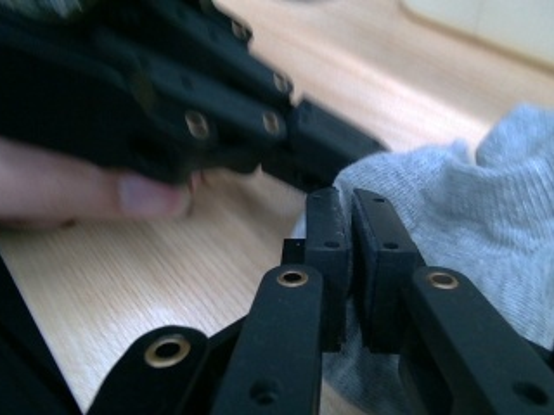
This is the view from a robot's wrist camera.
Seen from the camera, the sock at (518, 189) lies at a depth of 77 mm.
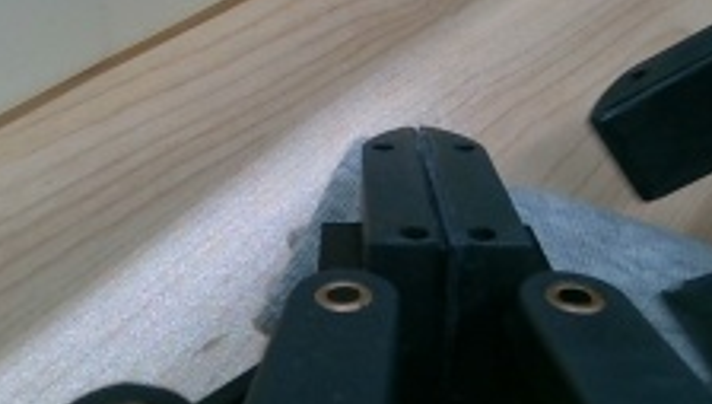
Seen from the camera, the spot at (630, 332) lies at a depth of 63 mm.
